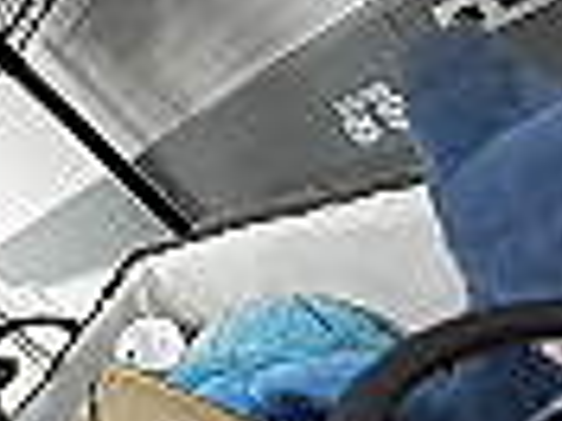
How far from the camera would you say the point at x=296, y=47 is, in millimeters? That's 514 millimeters.
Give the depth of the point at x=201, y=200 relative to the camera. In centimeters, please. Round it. Close to 71 centimeters.
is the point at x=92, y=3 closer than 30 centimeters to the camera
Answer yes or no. No
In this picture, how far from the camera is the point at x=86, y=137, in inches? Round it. The camera is 27 inches from the point at x=86, y=137.
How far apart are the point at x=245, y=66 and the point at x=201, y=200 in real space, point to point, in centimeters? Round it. Somewhere around 21 centimeters.
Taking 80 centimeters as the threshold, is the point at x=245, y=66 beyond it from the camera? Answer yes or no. No
